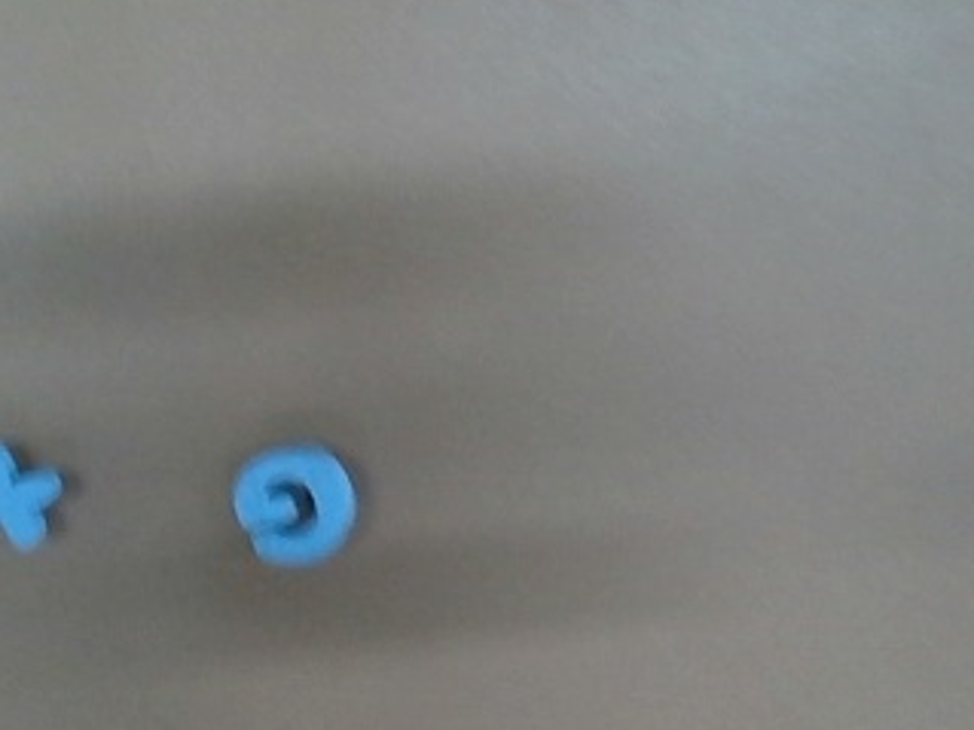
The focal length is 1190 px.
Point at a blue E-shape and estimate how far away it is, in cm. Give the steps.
Position in the image: (294, 490)
Edges: (233, 505), (355, 505)
Apparent size = 355 - 233 = 122 px
Real size ≈ 3.4 cm
Depth = focal length × real size / apparent size = 1190 × 3.4 / 122 = 33.2 cm
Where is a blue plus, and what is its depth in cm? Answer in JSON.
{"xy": [13, 499], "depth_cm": 32.8}
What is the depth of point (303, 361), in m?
0.32
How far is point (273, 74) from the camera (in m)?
0.30
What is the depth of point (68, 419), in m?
0.33
